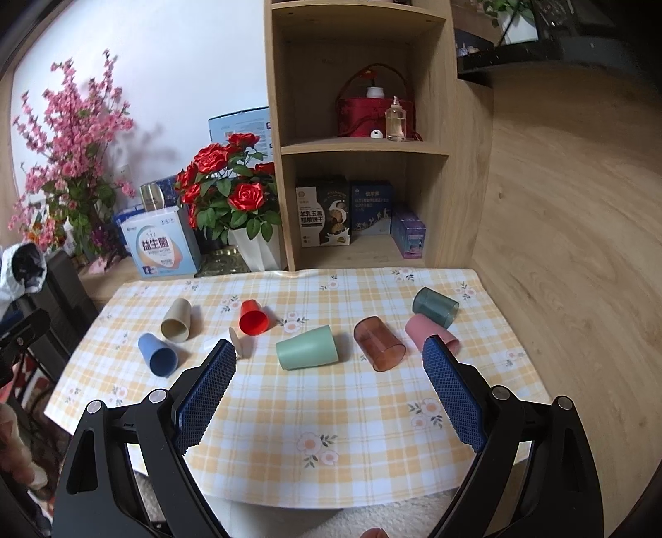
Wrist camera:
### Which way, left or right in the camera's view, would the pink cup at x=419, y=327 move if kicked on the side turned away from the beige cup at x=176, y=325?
left

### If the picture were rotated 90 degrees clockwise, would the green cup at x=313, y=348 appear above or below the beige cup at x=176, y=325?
below

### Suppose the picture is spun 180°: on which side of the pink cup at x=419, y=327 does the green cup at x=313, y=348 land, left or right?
right

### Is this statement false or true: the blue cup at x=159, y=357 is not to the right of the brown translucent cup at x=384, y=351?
true

